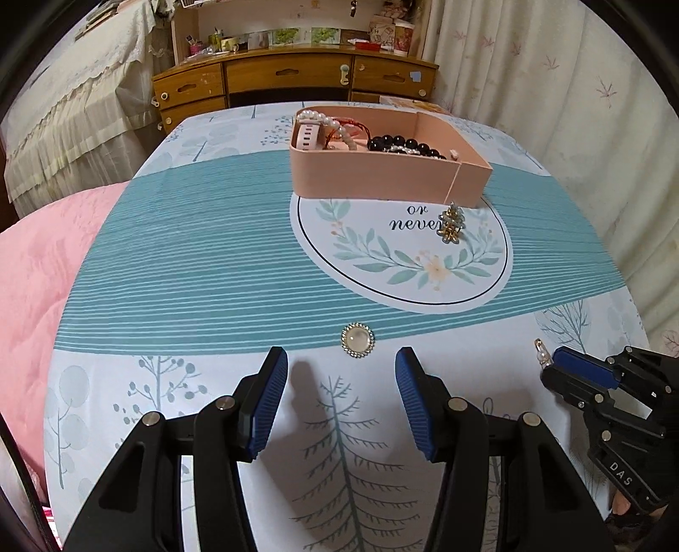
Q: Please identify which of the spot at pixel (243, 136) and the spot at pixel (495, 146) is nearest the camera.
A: the spot at pixel (243, 136)
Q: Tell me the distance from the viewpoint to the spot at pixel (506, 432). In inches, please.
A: roughly 2.4 inches
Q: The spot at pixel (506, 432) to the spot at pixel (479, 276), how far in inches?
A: roughly 5.5 inches
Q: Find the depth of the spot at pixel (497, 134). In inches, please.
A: roughly 15.4 inches
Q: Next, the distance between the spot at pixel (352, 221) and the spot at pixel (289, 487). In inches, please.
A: roughly 7.3 inches
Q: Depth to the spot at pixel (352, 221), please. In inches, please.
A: roughly 7.9 inches
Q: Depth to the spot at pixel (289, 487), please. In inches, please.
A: roughly 3.9 inches
